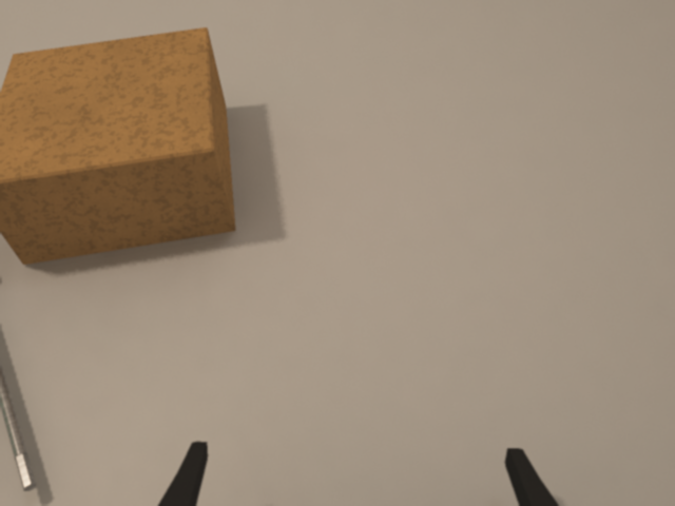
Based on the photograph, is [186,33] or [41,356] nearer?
[41,356]

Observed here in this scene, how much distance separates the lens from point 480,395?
7.06 inches

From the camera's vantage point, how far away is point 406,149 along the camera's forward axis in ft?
0.82

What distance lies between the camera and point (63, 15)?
34.1cm

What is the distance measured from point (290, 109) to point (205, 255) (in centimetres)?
8.8

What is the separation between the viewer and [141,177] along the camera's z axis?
20.0cm

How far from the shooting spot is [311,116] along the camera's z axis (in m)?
0.27

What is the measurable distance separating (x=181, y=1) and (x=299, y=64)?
9.7cm

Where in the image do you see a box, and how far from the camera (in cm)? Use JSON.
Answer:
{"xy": [114, 147], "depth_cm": 20.0}

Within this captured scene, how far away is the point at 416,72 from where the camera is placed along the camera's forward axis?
286 millimetres

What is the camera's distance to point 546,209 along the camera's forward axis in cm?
22.5

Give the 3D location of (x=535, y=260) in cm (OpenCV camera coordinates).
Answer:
(6.8, 0.3, 21.0)

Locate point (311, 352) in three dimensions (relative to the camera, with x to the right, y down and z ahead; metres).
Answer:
(-0.008, 0.031, 0.192)

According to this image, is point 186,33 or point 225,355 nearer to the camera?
point 225,355

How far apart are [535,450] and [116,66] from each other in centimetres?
19.6

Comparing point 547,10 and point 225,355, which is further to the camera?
point 547,10

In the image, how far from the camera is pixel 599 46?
0.955ft

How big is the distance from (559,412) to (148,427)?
0.389 ft
